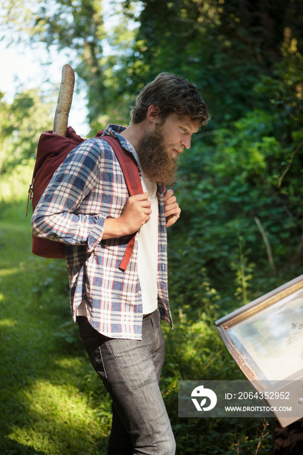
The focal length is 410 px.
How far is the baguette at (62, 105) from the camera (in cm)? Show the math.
Edge pixels: (69, 65), (59, 135)
Real span ≈ 34.4 cm
Span in the image = sqrt((69 - 59)^2 + (135 - 65)^2) = 71 px
Distance = focal length * real span / span in the image = 410 * 34.4 / 71 = 198.6 cm
